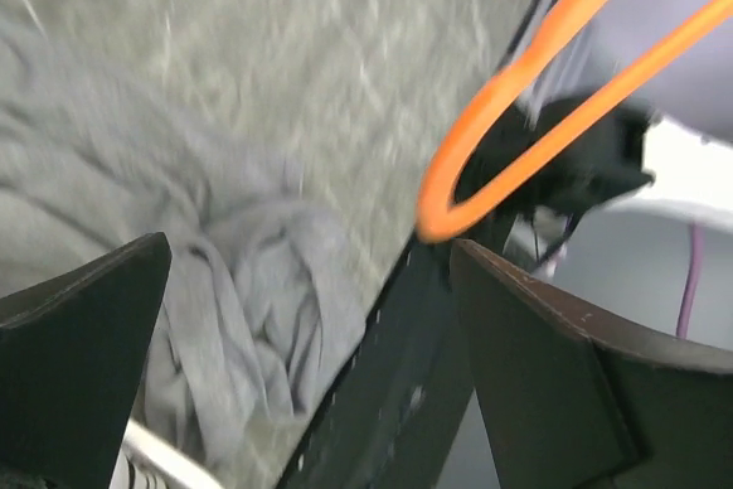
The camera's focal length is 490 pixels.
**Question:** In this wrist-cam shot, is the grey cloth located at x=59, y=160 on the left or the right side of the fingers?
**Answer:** The grey cloth located at x=59, y=160? left.

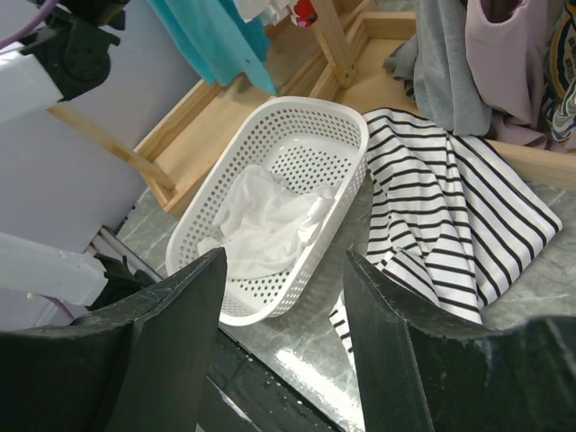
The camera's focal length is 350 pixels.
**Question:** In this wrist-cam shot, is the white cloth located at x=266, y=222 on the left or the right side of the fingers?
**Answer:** The white cloth located at x=266, y=222? left.

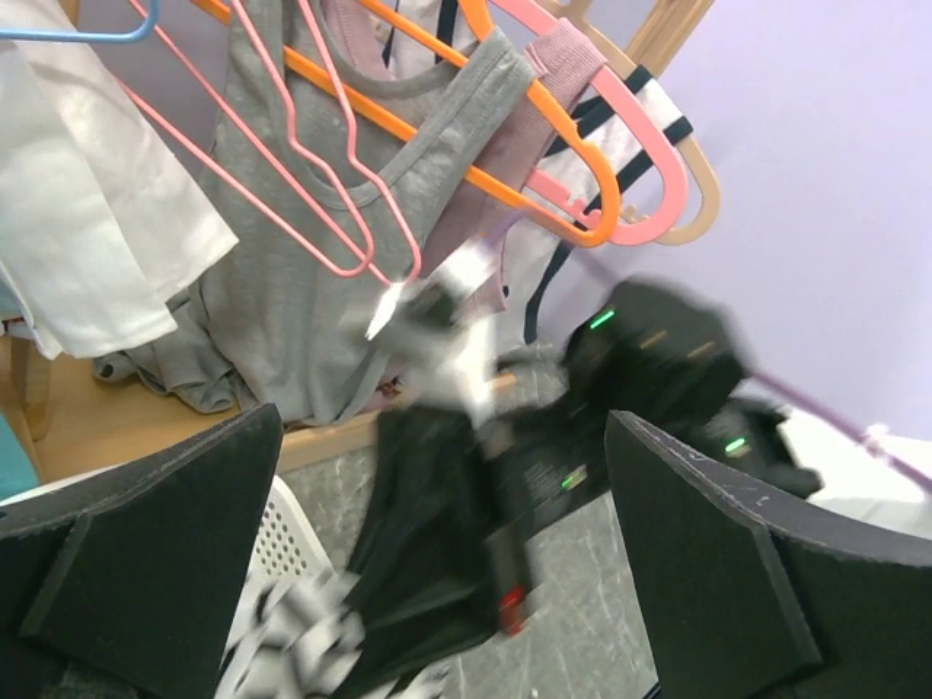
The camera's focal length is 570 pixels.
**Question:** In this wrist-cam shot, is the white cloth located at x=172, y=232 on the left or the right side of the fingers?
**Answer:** The white cloth located at x=172, y=232? left.

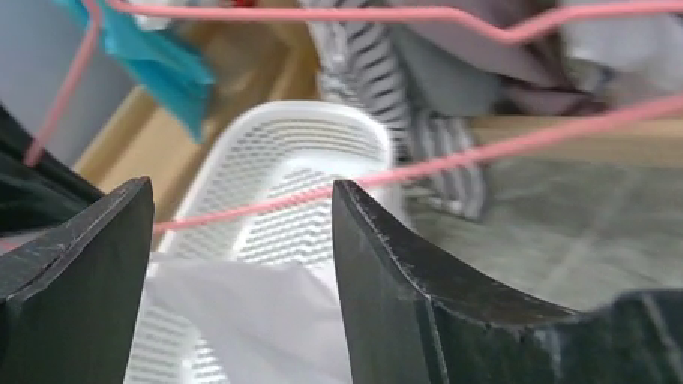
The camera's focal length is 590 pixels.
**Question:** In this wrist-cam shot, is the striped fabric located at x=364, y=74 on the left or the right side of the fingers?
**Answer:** The striped fabric located at x=364, y=74? right.

